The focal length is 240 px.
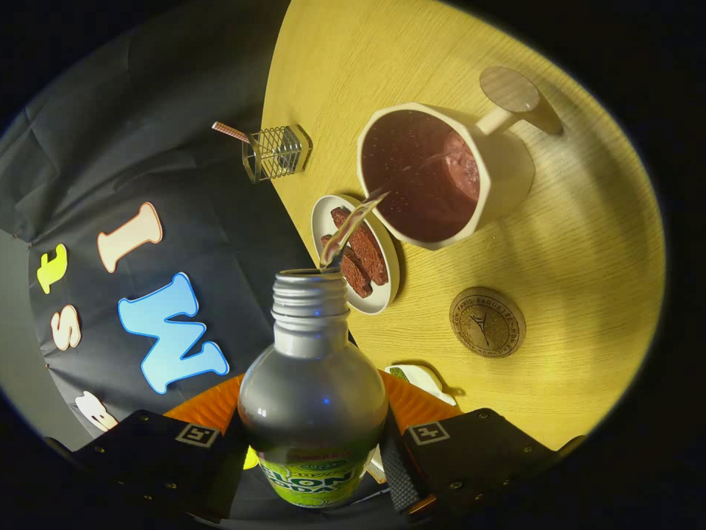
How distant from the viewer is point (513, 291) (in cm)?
18.3

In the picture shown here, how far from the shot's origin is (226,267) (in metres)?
0.573

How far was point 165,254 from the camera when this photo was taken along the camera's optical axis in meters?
0.532

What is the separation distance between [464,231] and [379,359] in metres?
0.460

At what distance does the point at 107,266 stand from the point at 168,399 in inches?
20.38

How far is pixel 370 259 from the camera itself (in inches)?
12.78

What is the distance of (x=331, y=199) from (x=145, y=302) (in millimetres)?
599

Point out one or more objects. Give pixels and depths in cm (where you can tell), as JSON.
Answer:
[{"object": "clear plastic bottle", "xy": [312, 397]}, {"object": "white cup", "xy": [440, 173], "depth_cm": 16.5}, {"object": "small white plate", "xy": [382, 291], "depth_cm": 34.1}, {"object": "yellow table", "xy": [573, 243]}, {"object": "wire holder", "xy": [276, 152]}, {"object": "round cork coaster", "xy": [487, 322], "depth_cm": 21.0}]

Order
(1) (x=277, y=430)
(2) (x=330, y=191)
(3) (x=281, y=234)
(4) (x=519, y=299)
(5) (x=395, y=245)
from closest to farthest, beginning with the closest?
(1) (x=277, y=430)
(4) (x=519, y=299)
(5) (x=395, y=245)
(2) (x=330, y=191)
(3) (x=281, y=234)

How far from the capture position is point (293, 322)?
0.084 metres

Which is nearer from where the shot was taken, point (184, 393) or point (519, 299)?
point (519, 299)

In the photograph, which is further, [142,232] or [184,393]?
[142,232]

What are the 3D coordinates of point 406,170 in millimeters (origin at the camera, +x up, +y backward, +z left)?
(73, -150, -38)

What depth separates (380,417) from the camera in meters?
0.083

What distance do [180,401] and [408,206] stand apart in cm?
72.3

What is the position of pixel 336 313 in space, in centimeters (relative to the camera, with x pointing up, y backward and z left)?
(-2.1, -8.9, 0.6)

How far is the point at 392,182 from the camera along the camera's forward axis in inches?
5.73

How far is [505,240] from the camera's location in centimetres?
17.7
